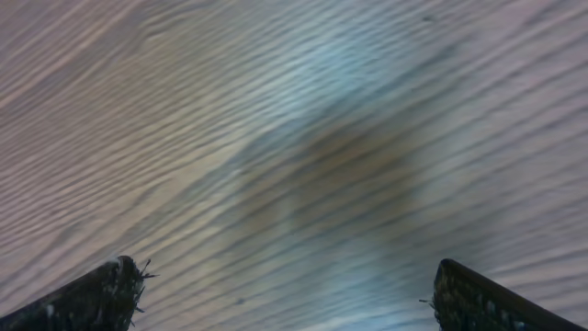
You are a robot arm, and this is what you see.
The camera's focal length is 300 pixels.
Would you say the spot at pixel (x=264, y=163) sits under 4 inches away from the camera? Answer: no
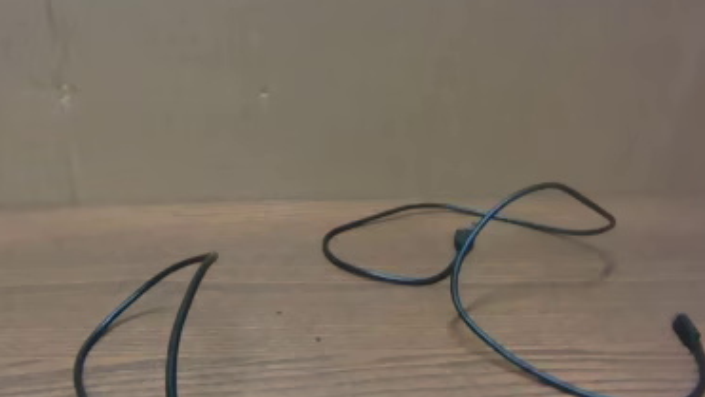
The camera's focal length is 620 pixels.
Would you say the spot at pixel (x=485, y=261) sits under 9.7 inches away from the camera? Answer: no
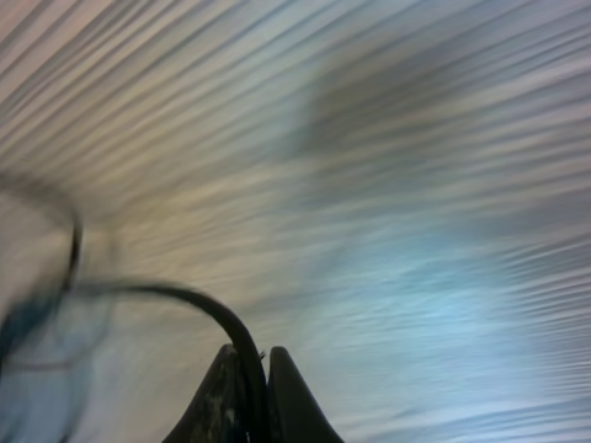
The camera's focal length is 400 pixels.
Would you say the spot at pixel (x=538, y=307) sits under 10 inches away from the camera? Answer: yes
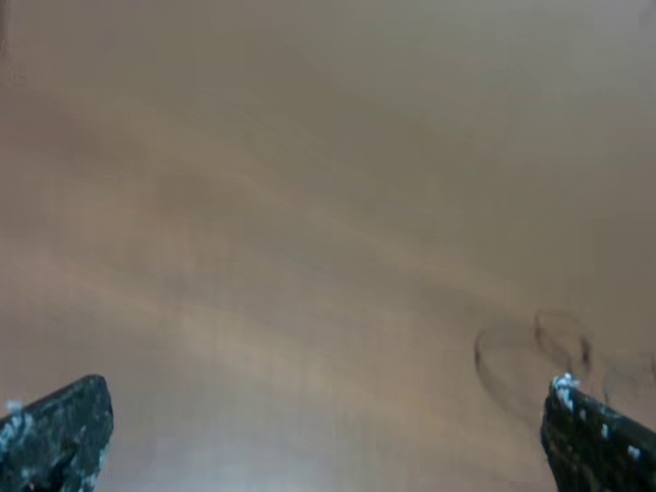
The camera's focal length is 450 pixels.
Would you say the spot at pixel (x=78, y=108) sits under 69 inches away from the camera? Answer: yes
